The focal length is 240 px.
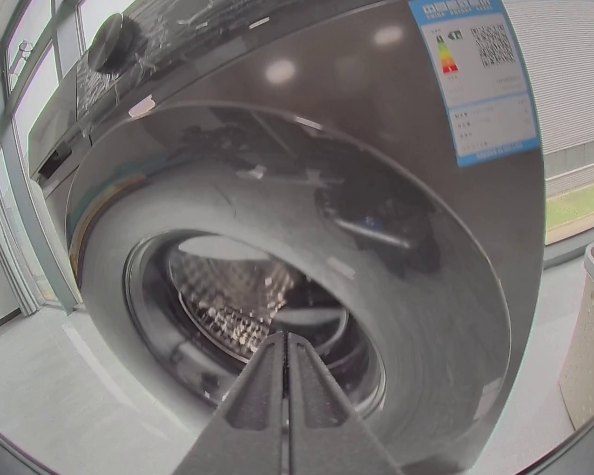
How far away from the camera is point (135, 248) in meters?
0.196

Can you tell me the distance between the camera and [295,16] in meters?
0.113

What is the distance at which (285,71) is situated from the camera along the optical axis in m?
0.131

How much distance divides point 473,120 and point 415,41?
2.35 inches

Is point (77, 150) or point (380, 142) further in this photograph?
point (77, 150)

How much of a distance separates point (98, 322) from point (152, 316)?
0.288ft

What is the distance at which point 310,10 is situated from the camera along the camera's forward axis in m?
0.110

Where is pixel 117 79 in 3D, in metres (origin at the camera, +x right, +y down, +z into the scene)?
(-0.156, -0.134, 0.149)

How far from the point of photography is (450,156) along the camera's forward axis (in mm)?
132

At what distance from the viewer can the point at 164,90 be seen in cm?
15.0

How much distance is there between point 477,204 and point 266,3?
19.0 centimetres

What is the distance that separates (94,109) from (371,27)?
0.249m

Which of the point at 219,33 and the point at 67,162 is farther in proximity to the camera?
the point at 67,162

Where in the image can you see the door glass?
(250, 307)

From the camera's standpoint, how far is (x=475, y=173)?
0.435 ft

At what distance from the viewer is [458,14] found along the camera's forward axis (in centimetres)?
9.4

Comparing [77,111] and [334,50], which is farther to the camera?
[77,111]

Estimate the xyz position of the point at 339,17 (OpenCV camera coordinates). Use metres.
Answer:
(0.028, -0.131, 0.110)
